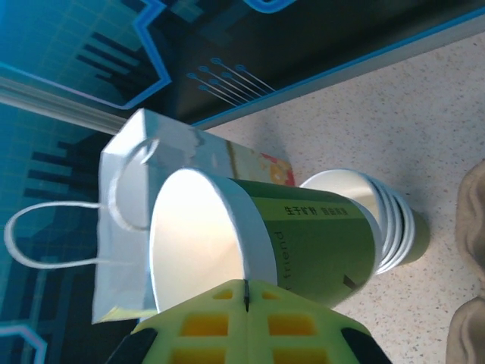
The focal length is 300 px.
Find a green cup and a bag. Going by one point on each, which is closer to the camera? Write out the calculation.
Green cup: at (308, 242), depth ≈ 12.4 cm
Bag: at (125, 293), depth ≈ 28.1 cm
Comparison: 12.4 < 28.1
Closer to the camera: green cup
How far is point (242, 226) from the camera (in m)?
0.103
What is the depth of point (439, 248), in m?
0.327
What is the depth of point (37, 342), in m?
0.648
